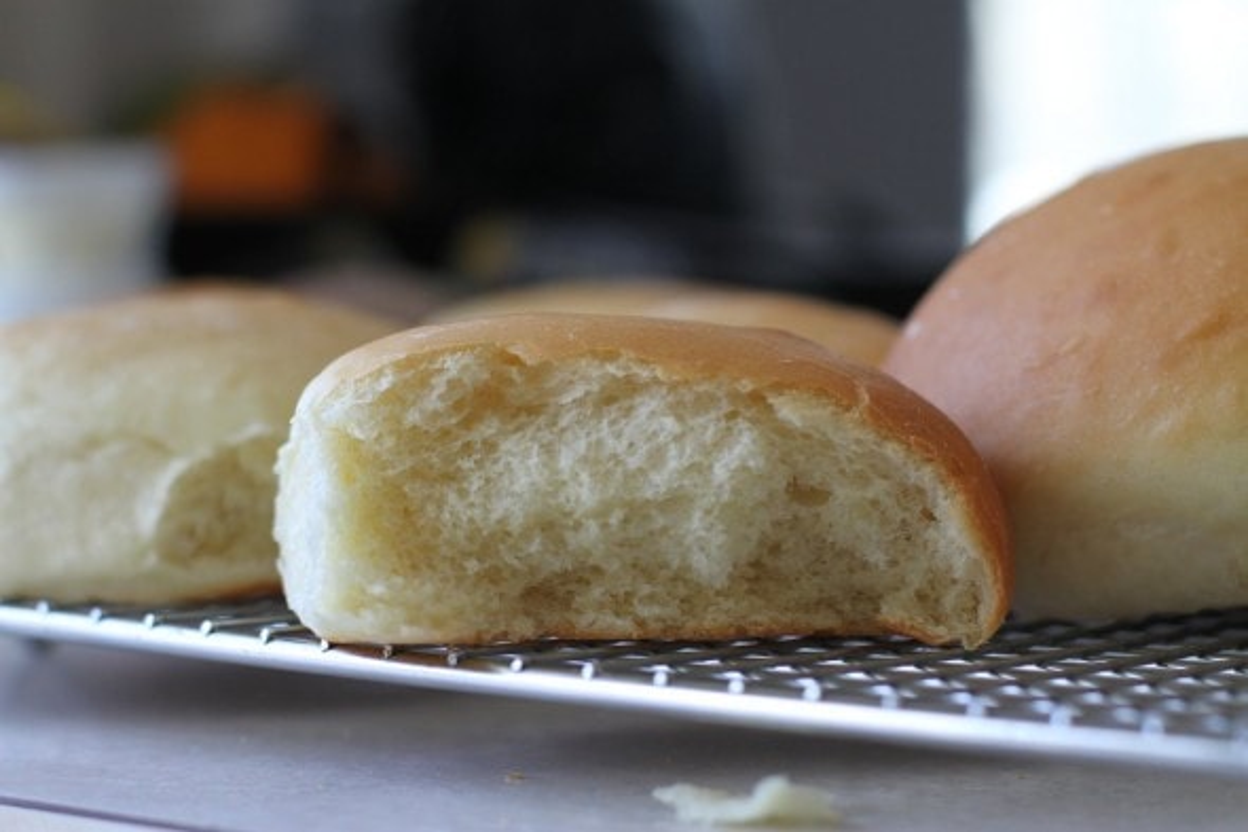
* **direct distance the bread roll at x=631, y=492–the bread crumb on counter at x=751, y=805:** 4 centimeters
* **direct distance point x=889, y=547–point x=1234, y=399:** 4 centimeters
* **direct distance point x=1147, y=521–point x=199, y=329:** 13 centimeters
